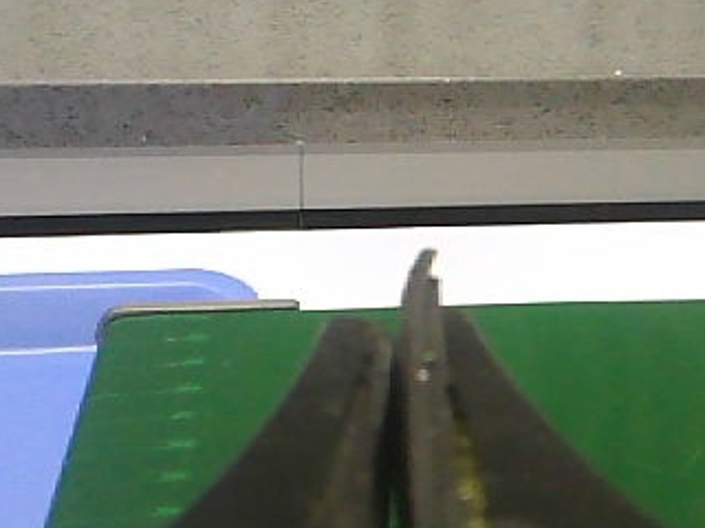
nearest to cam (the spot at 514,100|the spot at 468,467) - The spot at 468,467
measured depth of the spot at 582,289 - 57 cm
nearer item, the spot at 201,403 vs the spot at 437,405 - The spot at 437,405
